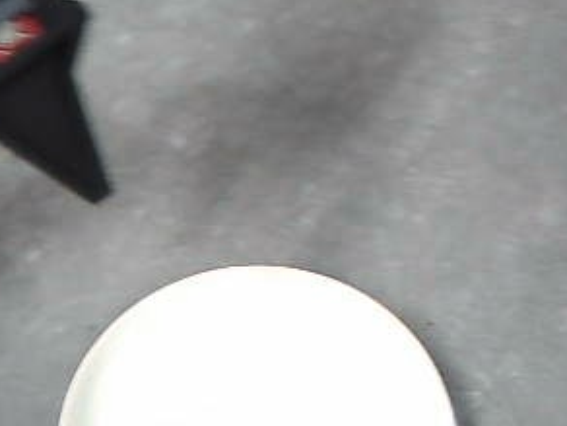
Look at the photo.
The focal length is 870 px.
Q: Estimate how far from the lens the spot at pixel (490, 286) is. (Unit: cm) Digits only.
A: 53.4
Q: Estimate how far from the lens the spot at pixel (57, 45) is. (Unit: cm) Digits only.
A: 36.9
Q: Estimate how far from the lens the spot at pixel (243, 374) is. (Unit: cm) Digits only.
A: 49.3
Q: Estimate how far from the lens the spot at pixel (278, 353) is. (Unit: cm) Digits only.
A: 50.0
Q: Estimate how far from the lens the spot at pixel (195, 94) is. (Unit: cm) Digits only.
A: 67.2
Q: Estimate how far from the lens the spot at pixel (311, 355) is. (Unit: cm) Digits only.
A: 49.9
